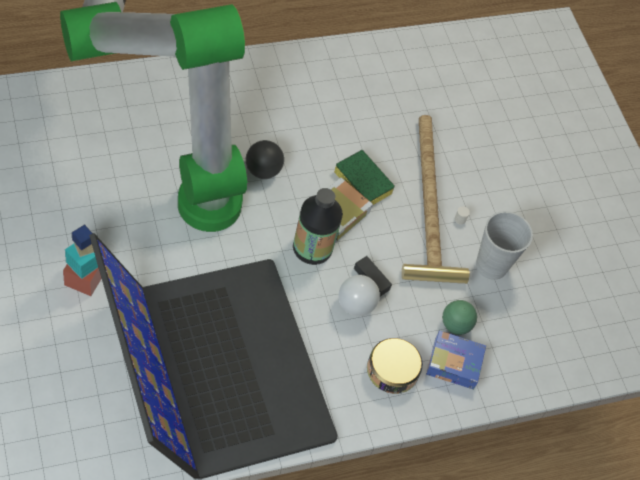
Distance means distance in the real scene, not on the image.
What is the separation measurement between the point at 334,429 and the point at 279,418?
8.6cm

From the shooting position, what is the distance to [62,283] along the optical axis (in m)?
1.89

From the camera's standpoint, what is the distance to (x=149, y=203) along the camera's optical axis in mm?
1996

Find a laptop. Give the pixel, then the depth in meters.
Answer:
(217, 366), 1.841 meters

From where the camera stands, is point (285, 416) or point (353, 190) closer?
point (285, 416)

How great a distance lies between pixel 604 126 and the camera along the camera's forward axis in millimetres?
2225

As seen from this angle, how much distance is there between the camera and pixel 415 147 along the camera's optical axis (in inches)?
84.13

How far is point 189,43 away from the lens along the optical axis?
5.616 feet

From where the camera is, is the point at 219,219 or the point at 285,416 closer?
the point at 285,416

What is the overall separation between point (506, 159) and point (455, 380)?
18.54 inches

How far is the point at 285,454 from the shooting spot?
1782mm

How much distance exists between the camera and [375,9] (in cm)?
340.2

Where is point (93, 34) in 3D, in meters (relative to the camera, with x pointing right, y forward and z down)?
(-0.358, 1.878, -0.325)

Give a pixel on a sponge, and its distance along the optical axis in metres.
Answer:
(365, 177), 2.054 metres

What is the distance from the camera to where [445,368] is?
1875 mm

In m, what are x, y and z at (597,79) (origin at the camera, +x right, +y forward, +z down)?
(0.534, 2.286, -0.309)

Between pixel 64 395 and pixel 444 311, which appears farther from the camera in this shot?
pixel 444 311

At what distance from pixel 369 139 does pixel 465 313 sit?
0.40m

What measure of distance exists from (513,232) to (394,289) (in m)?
0.22
